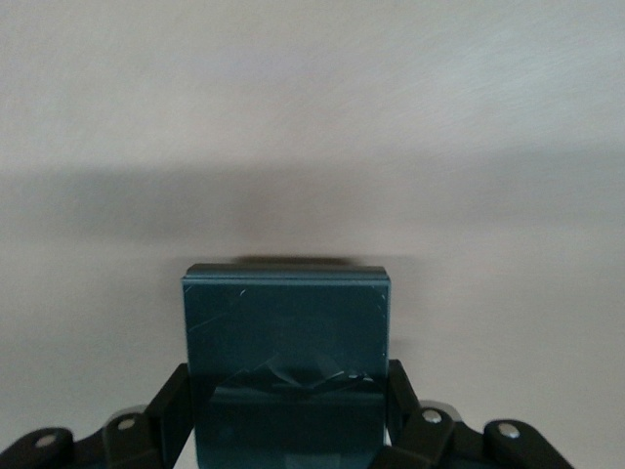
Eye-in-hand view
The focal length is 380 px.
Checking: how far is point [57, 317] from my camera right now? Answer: Around 168 millimetres.
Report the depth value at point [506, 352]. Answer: Around 168 millimetres.
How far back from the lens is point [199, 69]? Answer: Around 142 millimetres.
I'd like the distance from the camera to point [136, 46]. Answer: Around 140 millimetres.
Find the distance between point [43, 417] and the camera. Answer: Around 182 millimetres.
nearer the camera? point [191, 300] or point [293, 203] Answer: Point [191, 300].
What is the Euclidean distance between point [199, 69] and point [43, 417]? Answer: Around 180 millimetres.
